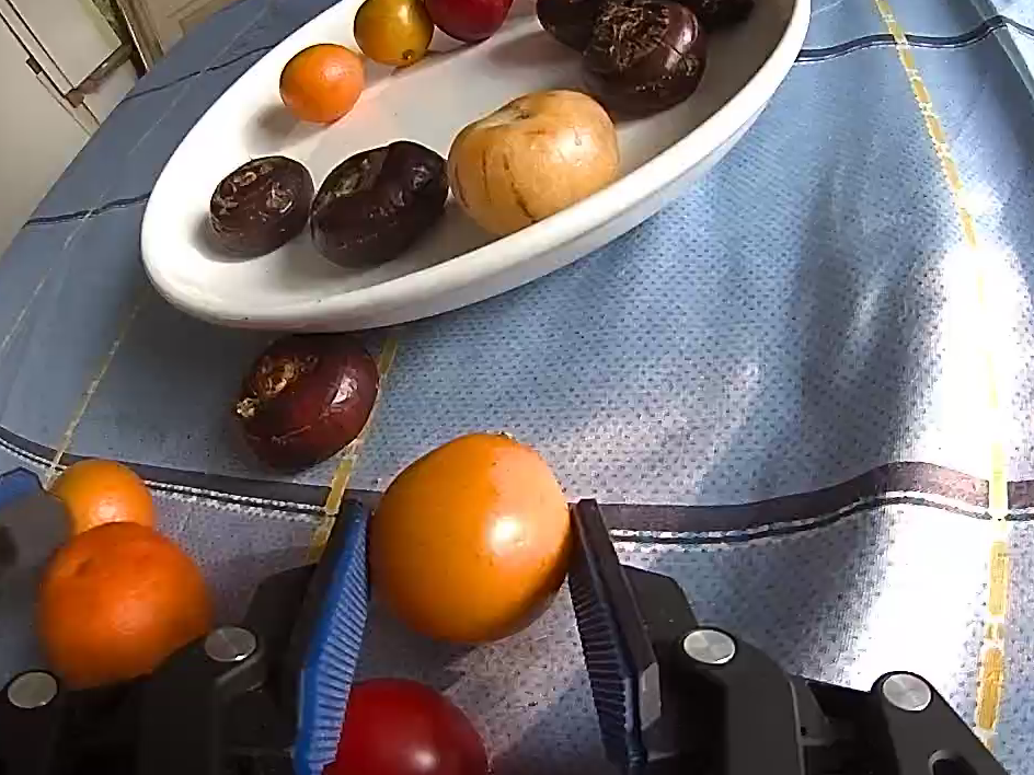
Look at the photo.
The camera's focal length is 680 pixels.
If the image is split into two equal columns numbered 0 and 1 from the right, which holds the dark brown fruit near (310, 400), column 1 or column 0?
Column 1.
After applying np.flipud to the image, which would appear higher, the orange fruit near (471, 536) or the dark brown fruit near (310, 400)?
The orange fruit.
If you cropped rows off the top of the photo one at a time, which of the dark brown fruit near (310, 400) or the orange fruit near (471, 536) would disappear first?
The dark brown fruit.
